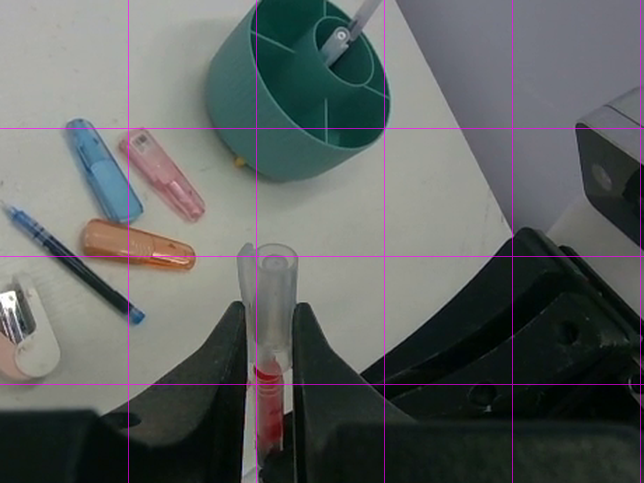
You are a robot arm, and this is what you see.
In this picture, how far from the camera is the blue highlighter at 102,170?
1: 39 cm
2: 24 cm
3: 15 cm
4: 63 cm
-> 1
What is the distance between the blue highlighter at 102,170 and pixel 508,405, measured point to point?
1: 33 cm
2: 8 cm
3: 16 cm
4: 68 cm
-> 1
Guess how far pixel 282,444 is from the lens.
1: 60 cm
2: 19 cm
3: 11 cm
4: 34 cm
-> 2
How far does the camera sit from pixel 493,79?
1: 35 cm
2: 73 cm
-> 2
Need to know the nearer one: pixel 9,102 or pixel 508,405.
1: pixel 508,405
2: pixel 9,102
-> 1
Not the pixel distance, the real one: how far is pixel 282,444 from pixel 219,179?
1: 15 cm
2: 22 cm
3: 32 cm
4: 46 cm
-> 3
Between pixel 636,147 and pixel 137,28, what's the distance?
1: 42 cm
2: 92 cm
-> 1
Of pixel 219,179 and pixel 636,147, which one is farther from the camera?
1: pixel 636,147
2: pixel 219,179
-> 2
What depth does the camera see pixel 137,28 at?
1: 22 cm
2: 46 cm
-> 2
